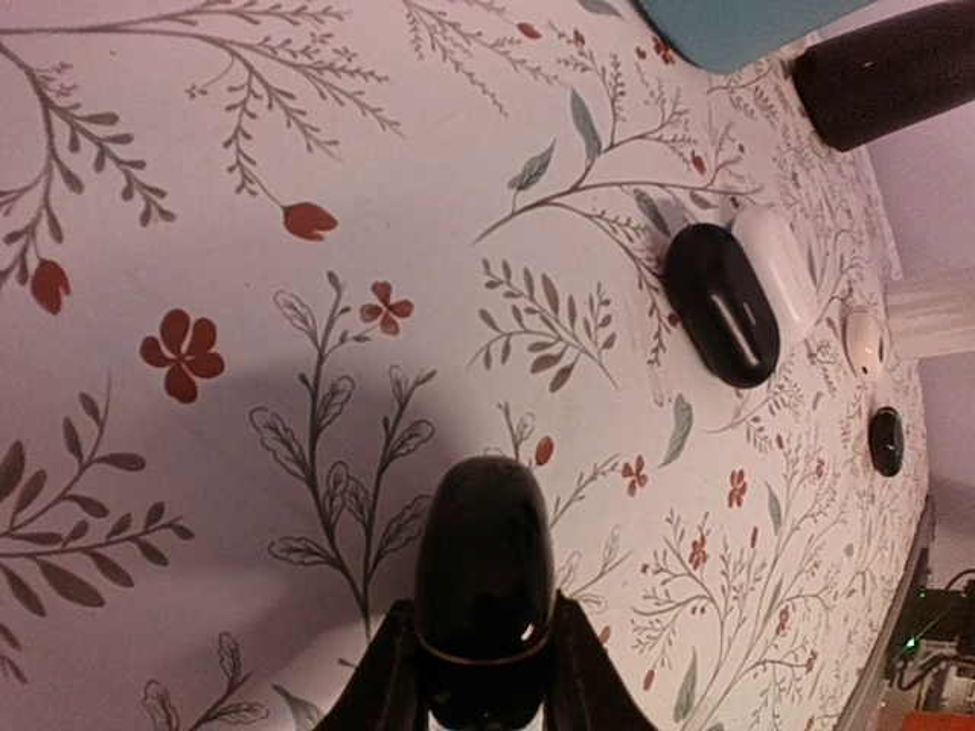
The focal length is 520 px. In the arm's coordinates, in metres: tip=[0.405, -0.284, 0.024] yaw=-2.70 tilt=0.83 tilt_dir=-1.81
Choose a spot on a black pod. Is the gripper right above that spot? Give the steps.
Black pod: at (716, 293)
Spot straight below the gripper: (484, 621)
Gap right in the picture: about 0.095 m
Gap up in the picture: about 0.084 m
Picture right, in the arm's axes = (cos(yaw), sin(yaw)) = (cos(-2.70), sin(-2.70)) = (-0.904, -0.427)
Picture up, in the arm's axes = (-sin(yaw), cos(yaw)) = (0.427, -0.904)
Move = gap right * picture right + gap up * picture up = 0.095 * (-0.904, -0.427) + 0.084 * (0.427, -0.904) = (-0.050, -0.117) m
New position = tip + move = (0.405, -0.284) + (-0.050, -0.117) = (0.355, -0.401) m
Length of the move = sqrt((-0.050)^2 + (-0.117)^2) = 0.127 m
Lined up (within 0.02 m)? 0.127 >= 0.02, so no
